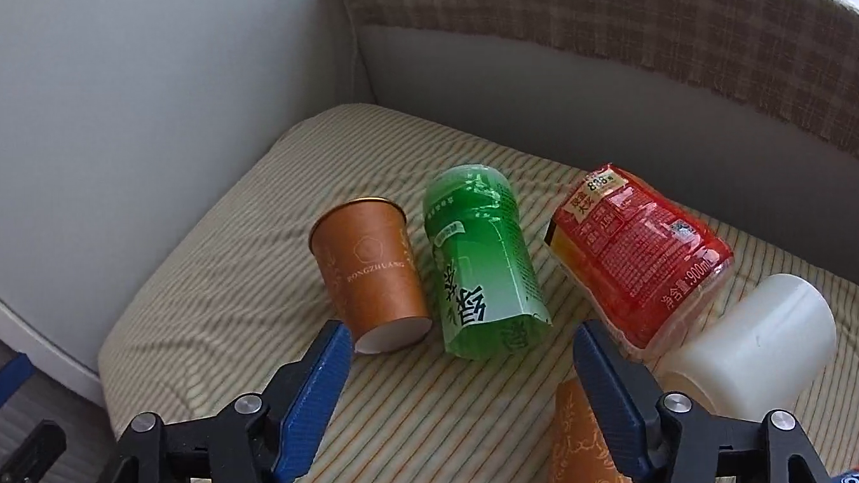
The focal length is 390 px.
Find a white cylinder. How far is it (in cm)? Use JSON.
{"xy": [757, 347], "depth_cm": 14.1}
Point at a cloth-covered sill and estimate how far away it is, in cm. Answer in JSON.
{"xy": [662, 11], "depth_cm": 27.3}
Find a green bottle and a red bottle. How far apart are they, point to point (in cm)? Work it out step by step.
Green bottle: pixel (481, 265), depth ~ 21.1 cm
Red bottle: pixel (643, 258), depth ~ 17.8 cm
Offset in the image plane ~ 7.9 cm
Depth offset = 21.1 - 17.8 = 3.3 cm
Distance = sqrt(offset in the image plane**2 + depth offset**2) = sqrt(7.9**2 + 3.3**2) = 8.6 cm
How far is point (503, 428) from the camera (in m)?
0.20
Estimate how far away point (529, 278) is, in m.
0.21
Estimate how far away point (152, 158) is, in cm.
34.1
